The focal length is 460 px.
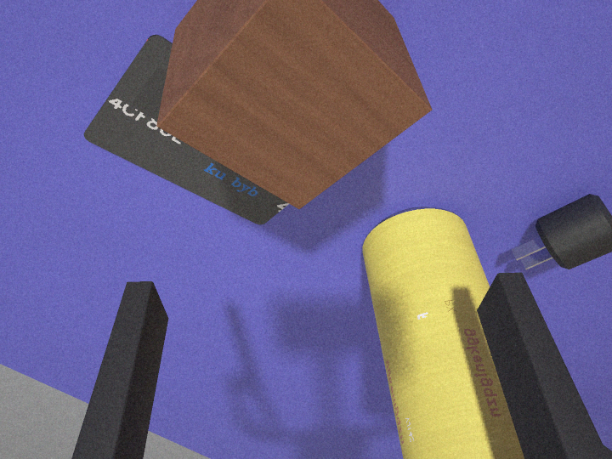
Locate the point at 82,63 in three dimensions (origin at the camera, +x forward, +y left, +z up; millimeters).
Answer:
(150, 73, 54)

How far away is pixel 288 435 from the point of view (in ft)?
1.649

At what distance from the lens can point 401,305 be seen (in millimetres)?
191

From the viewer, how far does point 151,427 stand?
1.457ft

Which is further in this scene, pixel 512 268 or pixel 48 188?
pixel 512 268

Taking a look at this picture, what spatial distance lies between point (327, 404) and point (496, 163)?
12.11 inches

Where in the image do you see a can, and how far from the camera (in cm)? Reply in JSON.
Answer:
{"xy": [436, 337], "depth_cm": 17.5}

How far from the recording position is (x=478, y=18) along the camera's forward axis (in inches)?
5.86

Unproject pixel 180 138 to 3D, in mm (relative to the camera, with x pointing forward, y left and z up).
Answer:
(116, 32, 23)

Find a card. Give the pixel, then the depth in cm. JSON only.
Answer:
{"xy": [163, 152], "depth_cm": 18.0}

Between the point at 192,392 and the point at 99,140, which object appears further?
the point at 192,392

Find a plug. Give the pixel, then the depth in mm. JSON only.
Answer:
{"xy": [569, 235], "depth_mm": 214}

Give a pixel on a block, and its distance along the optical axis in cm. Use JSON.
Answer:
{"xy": [290, 89], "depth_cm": 10.8}

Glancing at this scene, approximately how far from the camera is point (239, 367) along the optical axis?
350 millimetres

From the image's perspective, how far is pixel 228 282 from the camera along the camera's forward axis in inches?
10.13

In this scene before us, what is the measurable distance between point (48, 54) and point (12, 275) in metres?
0.138

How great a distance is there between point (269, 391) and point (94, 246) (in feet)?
0.745

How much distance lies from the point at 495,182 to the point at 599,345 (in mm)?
252

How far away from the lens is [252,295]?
0.886ft

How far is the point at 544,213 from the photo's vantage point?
0.232 m

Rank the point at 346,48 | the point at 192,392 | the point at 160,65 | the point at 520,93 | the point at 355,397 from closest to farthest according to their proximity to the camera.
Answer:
the point at 346,48, the point at 160,65, the point at 520,93, the point at 192,392, the point at 355,397
